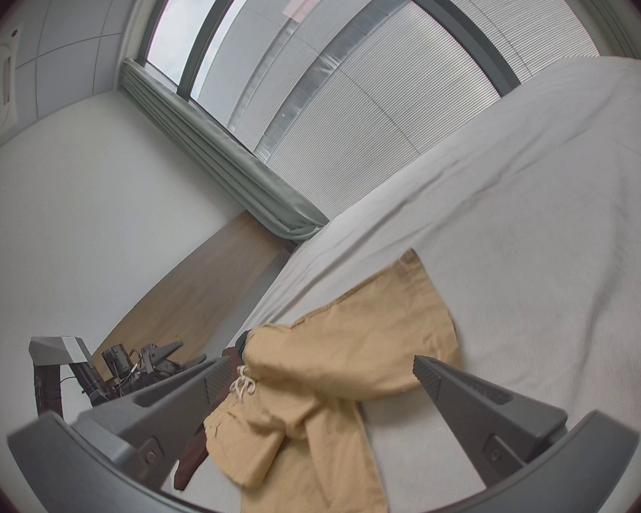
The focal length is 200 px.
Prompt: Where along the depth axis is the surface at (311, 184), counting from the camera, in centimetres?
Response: 125.3 centimetres

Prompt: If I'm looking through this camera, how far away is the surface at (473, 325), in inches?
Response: 6.1 inches

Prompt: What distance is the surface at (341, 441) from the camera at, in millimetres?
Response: 156 millimetres

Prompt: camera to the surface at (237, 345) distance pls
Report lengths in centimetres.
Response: 58.7 centimetres

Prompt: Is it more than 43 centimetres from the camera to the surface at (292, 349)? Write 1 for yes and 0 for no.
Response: 0

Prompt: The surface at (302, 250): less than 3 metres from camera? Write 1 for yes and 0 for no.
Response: 1

